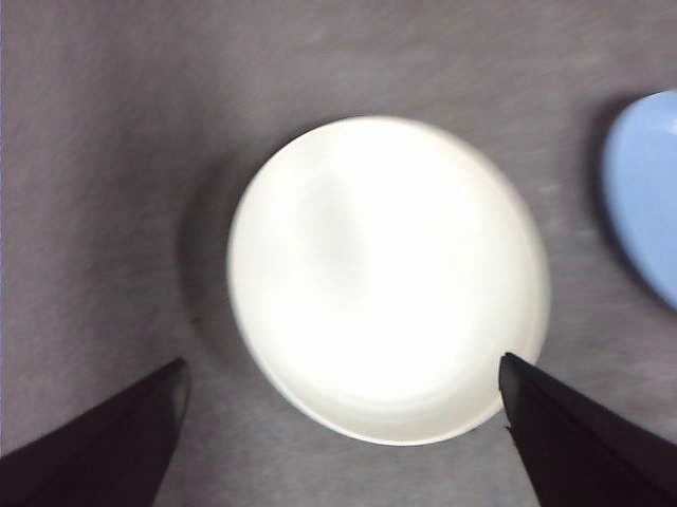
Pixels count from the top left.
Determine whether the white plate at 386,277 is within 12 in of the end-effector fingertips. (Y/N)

Y

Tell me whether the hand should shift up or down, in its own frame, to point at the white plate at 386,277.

down

